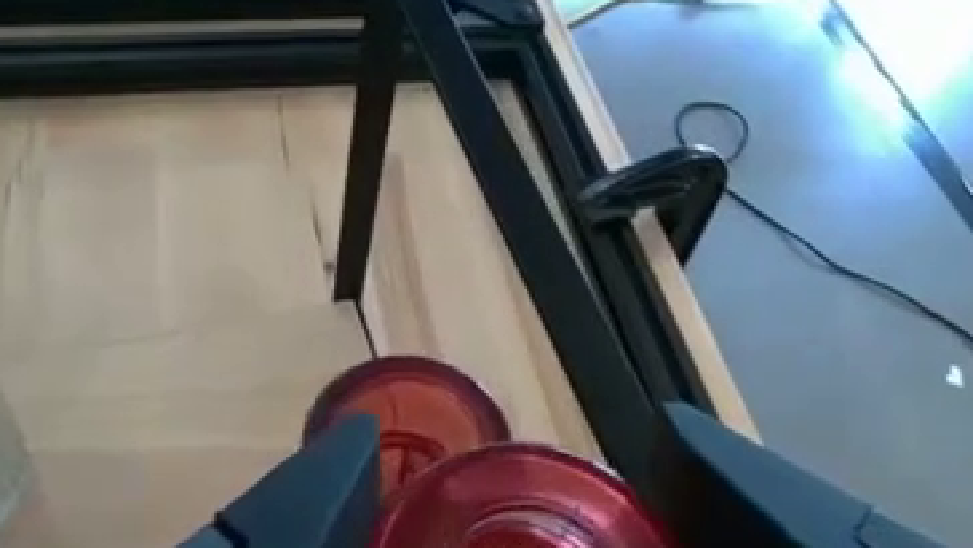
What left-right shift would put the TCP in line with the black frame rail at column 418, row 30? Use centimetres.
1.6 centimetres left
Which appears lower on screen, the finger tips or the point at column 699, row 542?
the point at column 699, row 542
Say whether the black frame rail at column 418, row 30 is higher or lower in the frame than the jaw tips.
higher
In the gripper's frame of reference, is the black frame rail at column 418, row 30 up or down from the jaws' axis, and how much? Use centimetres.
4.4 centimetres up
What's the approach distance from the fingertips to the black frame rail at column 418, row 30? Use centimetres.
9.7 centimetres
